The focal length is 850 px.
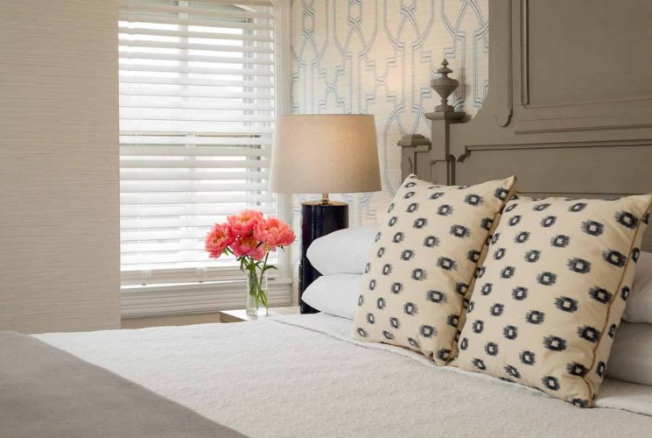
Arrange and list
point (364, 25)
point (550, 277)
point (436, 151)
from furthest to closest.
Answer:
1. point (364, 25)
2. point (436, 151)
3. point (550, 277)

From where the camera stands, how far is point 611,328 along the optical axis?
5.75 feet

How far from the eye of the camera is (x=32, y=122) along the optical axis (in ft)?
10.9

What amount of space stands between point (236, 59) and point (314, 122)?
1.01 metres

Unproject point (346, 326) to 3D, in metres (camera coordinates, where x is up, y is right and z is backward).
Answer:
(-0.31, 0.06, -2.49)

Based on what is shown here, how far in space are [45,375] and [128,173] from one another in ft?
7.00

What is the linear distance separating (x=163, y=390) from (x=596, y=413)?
0.87m

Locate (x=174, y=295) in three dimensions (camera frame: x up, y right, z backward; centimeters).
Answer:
(-35, -69, -392)

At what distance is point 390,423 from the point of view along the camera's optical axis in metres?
1.55

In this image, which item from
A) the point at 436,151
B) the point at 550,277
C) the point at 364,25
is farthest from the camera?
the point at 364,25

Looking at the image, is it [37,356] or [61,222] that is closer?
[37,356]

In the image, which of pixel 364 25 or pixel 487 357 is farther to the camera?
pixel 364 25

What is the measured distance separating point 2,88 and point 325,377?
79.4 inches

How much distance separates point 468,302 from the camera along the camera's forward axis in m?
2.05

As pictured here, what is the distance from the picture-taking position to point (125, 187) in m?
3.82

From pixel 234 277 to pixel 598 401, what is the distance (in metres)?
2.56

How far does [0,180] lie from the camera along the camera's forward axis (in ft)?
10.7

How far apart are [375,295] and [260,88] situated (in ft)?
7.01

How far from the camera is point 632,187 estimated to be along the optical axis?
227 centimetres

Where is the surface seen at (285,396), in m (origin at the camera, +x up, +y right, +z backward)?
(-0.36, -0.08, -1.74)

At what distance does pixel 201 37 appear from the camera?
393cm

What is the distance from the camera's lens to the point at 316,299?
2.72 meters
